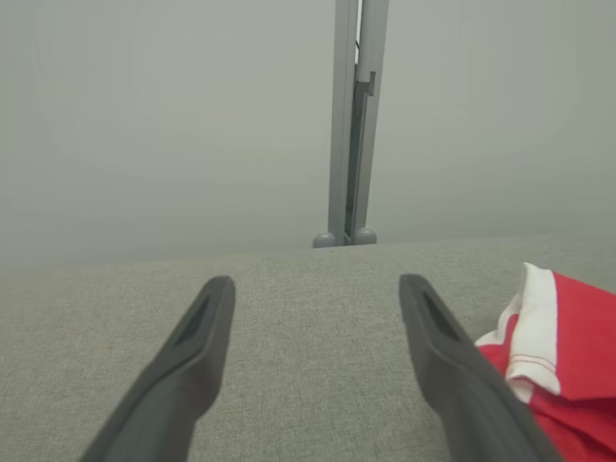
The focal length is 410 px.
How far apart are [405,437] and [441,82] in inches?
22.53

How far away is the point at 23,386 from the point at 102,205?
0.45 m

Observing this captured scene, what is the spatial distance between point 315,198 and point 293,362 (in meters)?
0.46

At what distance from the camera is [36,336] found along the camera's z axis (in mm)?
303

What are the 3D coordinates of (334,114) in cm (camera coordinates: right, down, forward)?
(4.1, -18.0, 64.8)

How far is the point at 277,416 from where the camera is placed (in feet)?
0.77

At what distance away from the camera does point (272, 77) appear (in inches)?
24.08

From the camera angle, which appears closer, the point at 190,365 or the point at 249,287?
the point at 190,365

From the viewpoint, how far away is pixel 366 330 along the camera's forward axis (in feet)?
0.99

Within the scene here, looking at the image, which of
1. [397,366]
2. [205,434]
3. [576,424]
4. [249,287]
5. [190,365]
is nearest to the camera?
[190,365]

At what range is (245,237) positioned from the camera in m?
0.72

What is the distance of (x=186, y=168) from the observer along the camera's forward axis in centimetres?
65.3

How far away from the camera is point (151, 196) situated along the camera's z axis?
26.18 inches

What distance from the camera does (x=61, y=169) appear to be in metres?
0.63

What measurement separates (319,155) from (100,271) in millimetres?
384

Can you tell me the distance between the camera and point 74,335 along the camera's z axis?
303mm

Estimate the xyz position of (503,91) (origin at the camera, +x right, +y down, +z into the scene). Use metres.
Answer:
(0.315, -0.225, 0.662)

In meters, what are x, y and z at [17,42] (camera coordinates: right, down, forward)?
(-0.377, -0.245, 0.551)

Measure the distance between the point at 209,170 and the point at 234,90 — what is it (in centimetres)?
12.8

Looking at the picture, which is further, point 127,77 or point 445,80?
point 445,80

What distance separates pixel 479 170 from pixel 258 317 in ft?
1.82

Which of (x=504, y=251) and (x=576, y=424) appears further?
(x=504, y=251)

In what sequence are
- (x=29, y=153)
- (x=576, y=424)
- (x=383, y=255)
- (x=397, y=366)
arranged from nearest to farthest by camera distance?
(x=576, y=424), (x=397, y=366), (x=383, y=255), (x=29, y=153)
